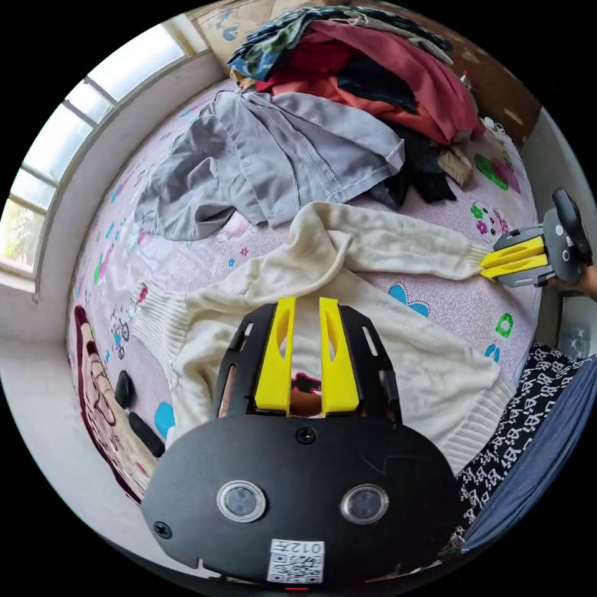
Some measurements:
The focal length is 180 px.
Q1. depth of the surface at <342, 297>
Answer in inches.
A1. 9.5

Q2. depth of the surface at <424, 254>
Answer in inches.
A2. 9.3

Q3. depth of the surface at <237, 267>
Answer in inches.
A3. 11.3

Q4. depth of the surface at <221, 189>
Answer in inches.
A4. 12.5

Q5. depth of the surface at <444, 376>
Answer in inches.
A5. 7.5

Q6. depth of the surface at <302, 377>
Answer in inches.
A6. 9.2

Q7. How far is the surface at <336, 180> from where the picture was taken in inches?
A7. 10.5

Q8. Find the real distance, not the image one, between the surface at <302, 377> and the surface at <336, 180>. Answer in inches.
A8. 13.2

